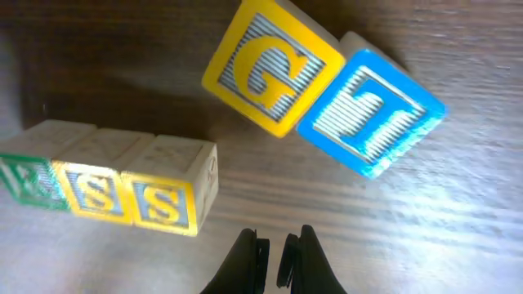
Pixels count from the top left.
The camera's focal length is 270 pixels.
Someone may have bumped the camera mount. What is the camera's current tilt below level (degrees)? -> 57°.
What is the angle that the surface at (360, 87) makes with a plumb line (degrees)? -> 87°.
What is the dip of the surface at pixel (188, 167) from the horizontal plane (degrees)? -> 89°.
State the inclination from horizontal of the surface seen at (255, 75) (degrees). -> 1°.
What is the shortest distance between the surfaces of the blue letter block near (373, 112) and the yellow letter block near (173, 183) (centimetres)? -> 4.5 centimetres.
